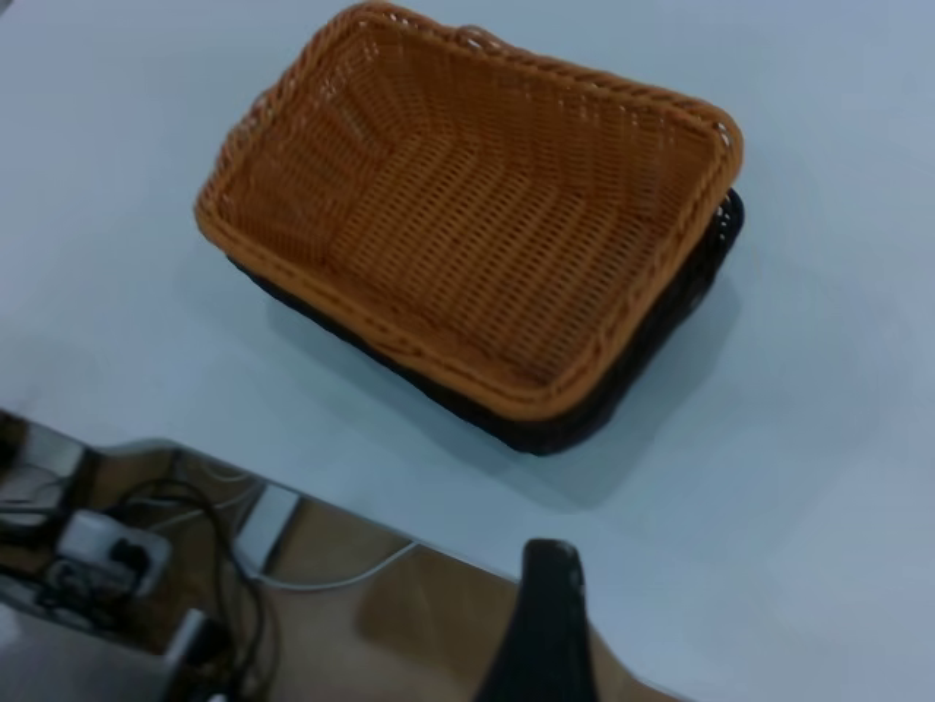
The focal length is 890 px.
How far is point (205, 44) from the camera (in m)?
0.80
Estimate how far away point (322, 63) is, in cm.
58.8
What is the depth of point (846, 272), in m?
0.58
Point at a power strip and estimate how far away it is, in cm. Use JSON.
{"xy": [101, 563], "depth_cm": 142.7}
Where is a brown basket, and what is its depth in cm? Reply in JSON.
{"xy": [484, 220], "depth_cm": 58.8}
